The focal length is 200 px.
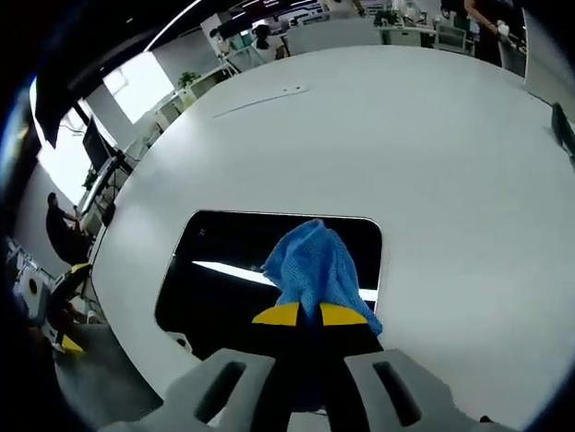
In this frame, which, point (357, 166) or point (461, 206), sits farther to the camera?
point (357, 166)

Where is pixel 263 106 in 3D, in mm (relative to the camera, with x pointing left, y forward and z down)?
(58, 397, -253)

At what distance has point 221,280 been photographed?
0.172 meters

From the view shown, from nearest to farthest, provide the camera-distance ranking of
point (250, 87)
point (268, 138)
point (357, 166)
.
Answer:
1. point (357, 166)
2. point (268, 138)
3. point (250, 87)

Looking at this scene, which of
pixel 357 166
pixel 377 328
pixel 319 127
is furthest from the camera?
pixel 319 127

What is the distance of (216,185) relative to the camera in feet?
0.890

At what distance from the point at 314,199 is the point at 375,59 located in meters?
0.594

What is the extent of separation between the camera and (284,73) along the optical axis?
0.553m

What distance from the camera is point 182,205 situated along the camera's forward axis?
0.281 metres

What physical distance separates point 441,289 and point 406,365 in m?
0.094

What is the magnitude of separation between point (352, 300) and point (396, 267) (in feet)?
0.163

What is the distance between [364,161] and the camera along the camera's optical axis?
199 millimetres

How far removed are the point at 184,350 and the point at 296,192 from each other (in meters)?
0.213

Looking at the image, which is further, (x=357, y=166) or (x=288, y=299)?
(x=357, y=166)

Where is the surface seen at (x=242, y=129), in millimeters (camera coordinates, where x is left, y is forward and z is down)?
(92, 355, -172)

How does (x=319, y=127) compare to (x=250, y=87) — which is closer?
(x=319, y=127)

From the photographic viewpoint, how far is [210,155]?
339 mm

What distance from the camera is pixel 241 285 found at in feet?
0.527

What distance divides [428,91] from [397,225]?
0.328 meters

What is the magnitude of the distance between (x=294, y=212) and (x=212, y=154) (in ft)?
0.790

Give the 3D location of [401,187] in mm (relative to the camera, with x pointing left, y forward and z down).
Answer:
(-109, 163, -28)

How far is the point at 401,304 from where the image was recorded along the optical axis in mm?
112

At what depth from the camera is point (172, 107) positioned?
3533 mm
